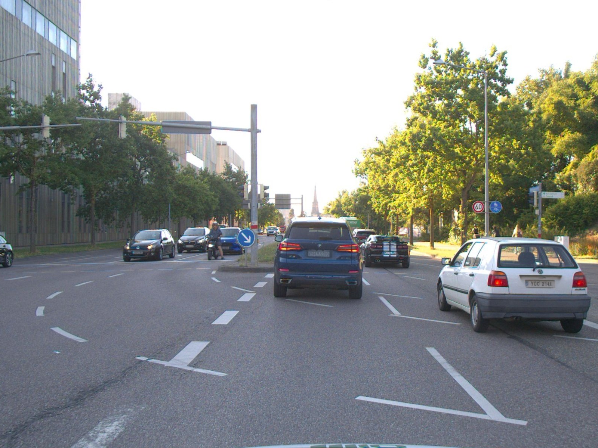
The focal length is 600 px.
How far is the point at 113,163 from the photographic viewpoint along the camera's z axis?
177ft

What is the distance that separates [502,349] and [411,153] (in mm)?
32301

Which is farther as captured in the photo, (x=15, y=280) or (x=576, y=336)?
(x=15, y=280)

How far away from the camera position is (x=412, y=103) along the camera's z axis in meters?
36.7

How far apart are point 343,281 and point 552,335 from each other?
175 inches

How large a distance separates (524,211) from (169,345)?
4276 cm

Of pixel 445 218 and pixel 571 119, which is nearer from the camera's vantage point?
pixel 571 119

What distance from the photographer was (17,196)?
1609 inches

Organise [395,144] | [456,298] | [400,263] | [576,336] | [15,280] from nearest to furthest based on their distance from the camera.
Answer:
1. [576,336]
2. [456,298]
3. [15,280]
4. [400,263]
5. [395,144]

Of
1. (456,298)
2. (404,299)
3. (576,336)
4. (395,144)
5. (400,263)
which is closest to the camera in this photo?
(576,336)

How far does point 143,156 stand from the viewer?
54.9m

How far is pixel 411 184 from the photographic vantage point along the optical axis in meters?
44.2

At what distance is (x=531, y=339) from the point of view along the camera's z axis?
28.0ft

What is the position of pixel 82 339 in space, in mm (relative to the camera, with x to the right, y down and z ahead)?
(-3032, 1541, 8606)

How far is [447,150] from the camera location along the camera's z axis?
111 ft

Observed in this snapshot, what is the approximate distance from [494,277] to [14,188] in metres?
47.6

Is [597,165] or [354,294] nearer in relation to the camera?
[354,294]

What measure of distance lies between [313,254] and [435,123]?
27244 millimetres

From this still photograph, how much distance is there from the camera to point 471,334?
355 inches

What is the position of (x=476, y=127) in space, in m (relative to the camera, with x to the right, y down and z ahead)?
(10.50, -5.42, 35.19)

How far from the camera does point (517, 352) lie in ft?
24.9

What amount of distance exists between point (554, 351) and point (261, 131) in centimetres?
1832

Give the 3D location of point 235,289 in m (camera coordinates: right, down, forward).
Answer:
(-1.57, 1.56, 15.08)
